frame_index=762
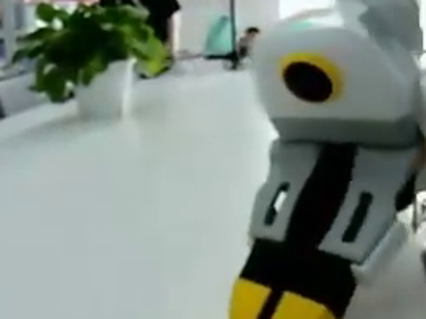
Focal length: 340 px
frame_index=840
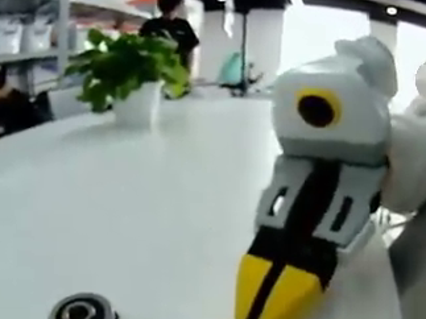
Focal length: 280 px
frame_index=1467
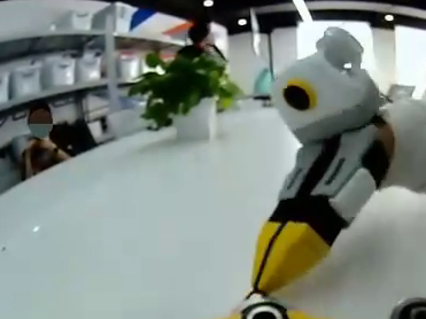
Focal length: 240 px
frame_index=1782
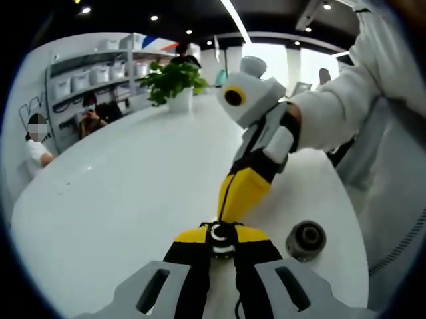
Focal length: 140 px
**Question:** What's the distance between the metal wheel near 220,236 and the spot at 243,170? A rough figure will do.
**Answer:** approx 6 cm

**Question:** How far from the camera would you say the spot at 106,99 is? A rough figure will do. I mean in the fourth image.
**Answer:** Approximately 175 cm.

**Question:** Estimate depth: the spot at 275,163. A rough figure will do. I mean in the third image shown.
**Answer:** Roughly 43 cm.

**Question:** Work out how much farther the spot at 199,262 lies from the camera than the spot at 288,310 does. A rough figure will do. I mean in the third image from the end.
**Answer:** The spot at 199,262 sits 8 cm further back.

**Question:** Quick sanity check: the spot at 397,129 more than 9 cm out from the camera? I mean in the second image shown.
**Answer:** yep

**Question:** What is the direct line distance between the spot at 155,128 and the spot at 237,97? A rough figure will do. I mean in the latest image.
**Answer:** Close to 42 cm.

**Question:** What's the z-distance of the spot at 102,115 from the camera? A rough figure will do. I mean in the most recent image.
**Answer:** About 112 cm from the camera.

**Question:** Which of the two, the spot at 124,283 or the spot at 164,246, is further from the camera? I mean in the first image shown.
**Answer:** I think the spot at 164,246.

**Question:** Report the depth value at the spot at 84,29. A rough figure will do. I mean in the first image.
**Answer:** Its depth is about 67 cm.

